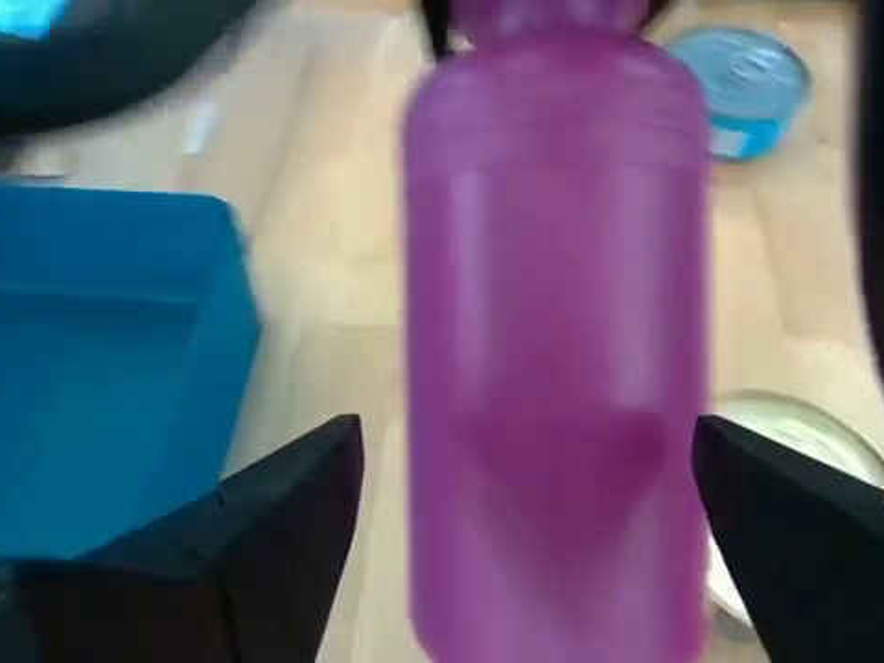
To be in line with the bottle, the fingertips should slide 0.6 centimeters to the right.
The horizontal offset in the image from the tool tip to the can seen at (750, 72) is 15.7 centimeters to the right.
Relative to the camera, the can seen at (750, 72) sits at a depth of 35.1 centimeters.
Along the gripper's pointing direction, the bottle lies ahead of the fingertips by 1.5 centimeters.
